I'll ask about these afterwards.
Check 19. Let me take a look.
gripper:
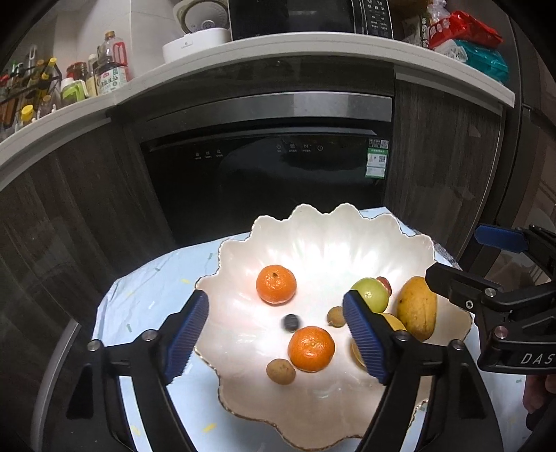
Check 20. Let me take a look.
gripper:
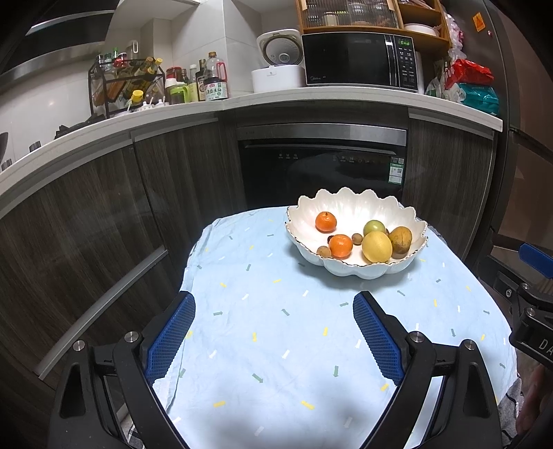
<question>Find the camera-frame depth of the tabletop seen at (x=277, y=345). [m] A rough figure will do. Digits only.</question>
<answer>0.25</answer>
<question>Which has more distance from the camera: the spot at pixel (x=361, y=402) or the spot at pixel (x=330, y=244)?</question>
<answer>spot at pixel (x=330, y=244)</answer>
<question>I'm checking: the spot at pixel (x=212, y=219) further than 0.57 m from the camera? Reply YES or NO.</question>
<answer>YES</answer>
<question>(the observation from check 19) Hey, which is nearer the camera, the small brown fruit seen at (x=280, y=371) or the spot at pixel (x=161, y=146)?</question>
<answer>small brown fruit seen at (x=280, y=371)</answer>
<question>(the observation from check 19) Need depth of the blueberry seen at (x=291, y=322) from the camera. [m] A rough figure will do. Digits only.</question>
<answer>0.22</answer>
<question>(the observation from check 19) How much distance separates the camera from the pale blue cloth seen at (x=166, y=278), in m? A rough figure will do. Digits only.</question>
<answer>0.30</answer>
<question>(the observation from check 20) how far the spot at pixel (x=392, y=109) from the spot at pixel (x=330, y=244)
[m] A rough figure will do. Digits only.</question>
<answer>0.46</answer>
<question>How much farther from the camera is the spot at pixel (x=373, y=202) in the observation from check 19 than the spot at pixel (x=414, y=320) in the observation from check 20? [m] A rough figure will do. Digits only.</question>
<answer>0.20</answer>
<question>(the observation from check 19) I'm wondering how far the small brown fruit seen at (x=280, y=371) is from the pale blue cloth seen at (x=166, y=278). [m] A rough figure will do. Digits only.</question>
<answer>0.23</answer>
